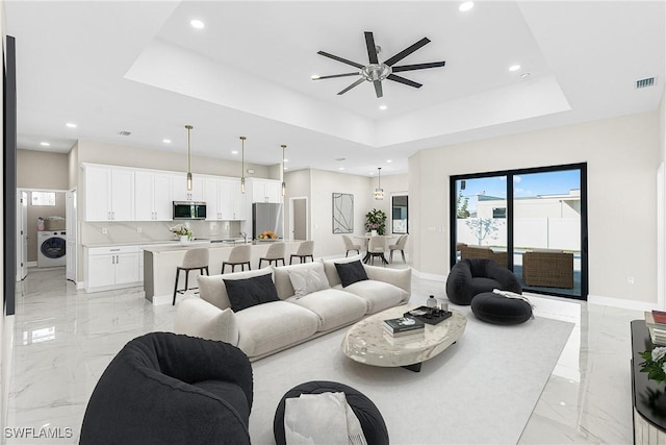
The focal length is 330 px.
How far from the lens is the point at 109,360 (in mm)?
3186

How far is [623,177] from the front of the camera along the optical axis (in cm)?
500

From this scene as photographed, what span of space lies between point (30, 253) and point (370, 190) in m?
10.4

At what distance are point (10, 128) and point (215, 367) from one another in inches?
90.5

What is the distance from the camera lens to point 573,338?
12.2ft

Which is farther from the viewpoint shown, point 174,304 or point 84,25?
point 174,304

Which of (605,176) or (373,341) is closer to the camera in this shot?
(373,341)

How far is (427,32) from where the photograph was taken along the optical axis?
3.69 m

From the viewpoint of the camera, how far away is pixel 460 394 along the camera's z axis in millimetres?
2547

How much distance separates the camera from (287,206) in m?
10.8

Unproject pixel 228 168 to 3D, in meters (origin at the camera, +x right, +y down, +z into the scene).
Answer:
(-2.78, -1.44, 8.67)

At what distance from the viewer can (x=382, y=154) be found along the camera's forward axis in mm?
7945

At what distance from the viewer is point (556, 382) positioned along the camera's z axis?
2736mm

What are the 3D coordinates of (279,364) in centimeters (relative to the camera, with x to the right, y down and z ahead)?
(-50, 133, 308)

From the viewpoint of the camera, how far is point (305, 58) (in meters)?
4.26

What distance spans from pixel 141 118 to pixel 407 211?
8.75m

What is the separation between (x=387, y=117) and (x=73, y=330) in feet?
20.5

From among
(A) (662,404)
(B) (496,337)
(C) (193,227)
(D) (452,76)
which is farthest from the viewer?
(C) (193,227)

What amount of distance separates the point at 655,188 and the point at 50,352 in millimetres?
7896

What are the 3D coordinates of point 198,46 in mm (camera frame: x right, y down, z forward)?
(-1650, -2153, 4000)

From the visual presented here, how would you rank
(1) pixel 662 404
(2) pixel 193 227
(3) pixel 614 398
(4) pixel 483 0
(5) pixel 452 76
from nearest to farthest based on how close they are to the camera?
(1) pixel 662 404 < (3) pixel 614 398 < (4) pixel 483 0 < (5) pixel 452 76 < (2) pixel 193 227

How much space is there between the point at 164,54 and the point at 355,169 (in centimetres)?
709

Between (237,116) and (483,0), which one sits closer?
(483,0)
